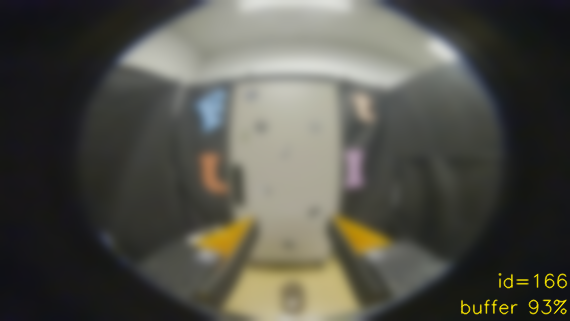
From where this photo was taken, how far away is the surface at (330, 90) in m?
0.465 meters
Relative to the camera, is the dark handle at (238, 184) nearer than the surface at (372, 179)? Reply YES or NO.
YES
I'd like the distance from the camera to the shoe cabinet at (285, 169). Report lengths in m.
0.474 meters
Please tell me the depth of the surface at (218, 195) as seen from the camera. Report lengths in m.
0.984 meters
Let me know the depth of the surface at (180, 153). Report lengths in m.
0.940 meters
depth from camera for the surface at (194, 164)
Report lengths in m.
0.975 meters
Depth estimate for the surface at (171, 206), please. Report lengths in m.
0.857 meters
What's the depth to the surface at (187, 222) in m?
0.958 meters
